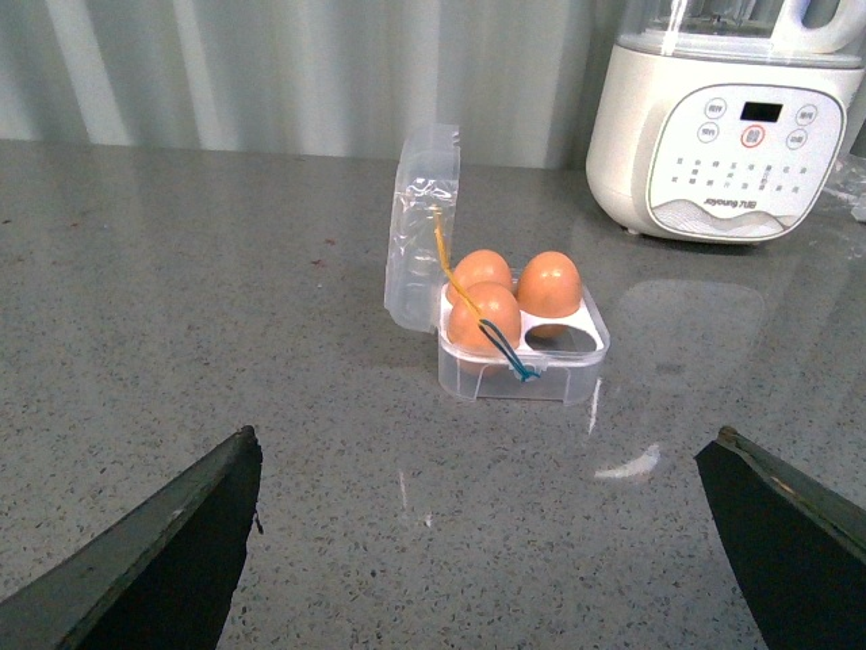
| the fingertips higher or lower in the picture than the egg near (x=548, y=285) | Lower |
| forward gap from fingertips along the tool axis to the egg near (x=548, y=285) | 225 millimeters |
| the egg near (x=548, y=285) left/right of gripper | Right |
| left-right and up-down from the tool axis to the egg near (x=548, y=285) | 63 millimeters to the right, 71 millimeters down |
